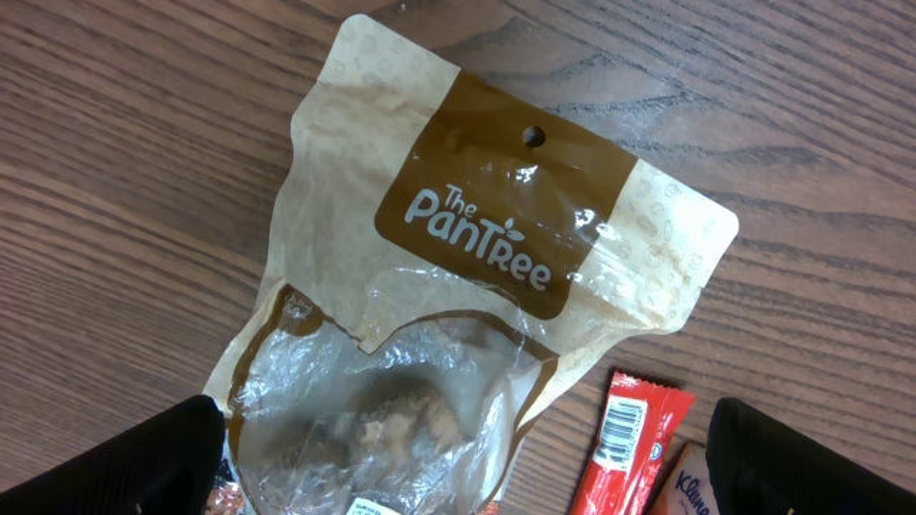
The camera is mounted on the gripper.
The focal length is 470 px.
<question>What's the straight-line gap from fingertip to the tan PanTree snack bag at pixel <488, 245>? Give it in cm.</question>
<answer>About 7.1 centimetres</answer>
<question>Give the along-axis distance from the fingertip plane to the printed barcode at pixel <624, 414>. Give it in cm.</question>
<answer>About 7.1 centimetres</answer>
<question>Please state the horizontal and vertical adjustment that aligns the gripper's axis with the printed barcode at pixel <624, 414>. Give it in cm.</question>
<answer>Right 6.8 centimetres, down 6.8 centimetres</answer>
